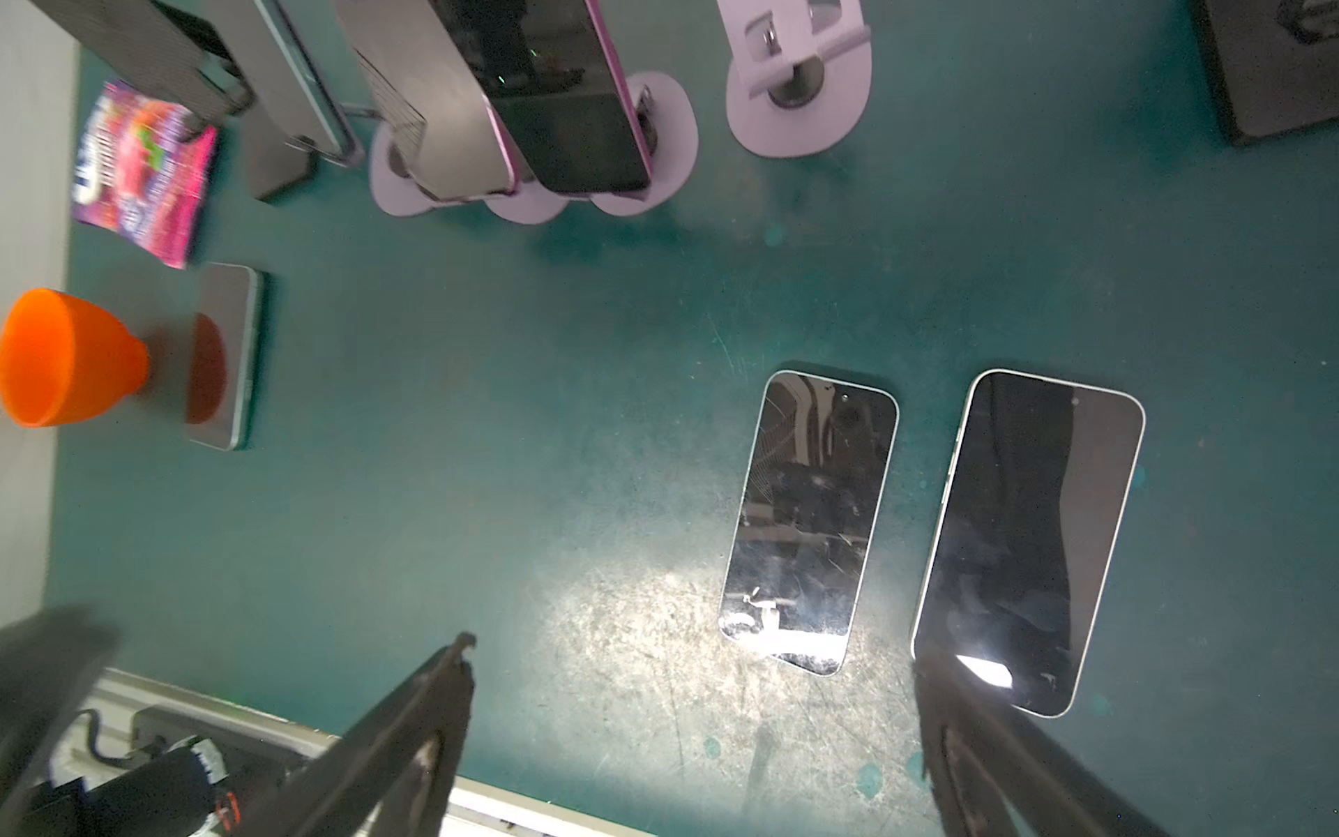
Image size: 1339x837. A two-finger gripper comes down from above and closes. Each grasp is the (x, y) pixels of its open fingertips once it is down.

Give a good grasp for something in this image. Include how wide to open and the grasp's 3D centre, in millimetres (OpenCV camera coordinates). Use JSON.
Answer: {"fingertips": [[732, 493], [887, 541]], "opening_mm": 86, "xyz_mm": [63, 58, 263]}

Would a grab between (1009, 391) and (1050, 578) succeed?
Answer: No

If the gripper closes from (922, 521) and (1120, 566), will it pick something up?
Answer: Yes

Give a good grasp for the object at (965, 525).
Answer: [[919, 509], [1125, 568]]

